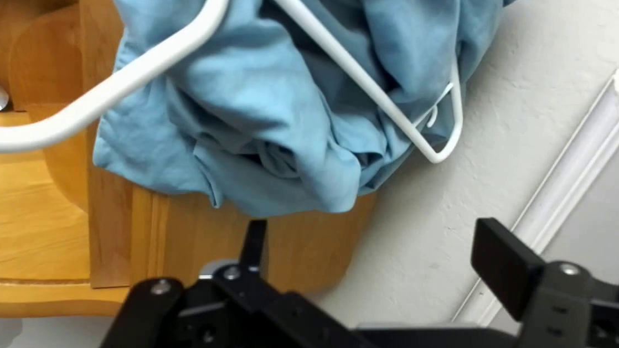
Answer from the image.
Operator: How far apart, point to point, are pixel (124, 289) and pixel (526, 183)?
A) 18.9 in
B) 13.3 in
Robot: B
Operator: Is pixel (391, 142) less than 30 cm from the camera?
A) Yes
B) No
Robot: A
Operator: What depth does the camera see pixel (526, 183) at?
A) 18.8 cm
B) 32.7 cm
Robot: B
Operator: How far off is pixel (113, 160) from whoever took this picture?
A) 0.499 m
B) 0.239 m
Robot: B
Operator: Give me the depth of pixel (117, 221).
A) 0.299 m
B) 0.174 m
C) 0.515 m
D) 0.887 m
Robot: A
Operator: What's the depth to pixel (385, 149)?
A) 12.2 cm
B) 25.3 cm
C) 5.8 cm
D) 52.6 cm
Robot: B
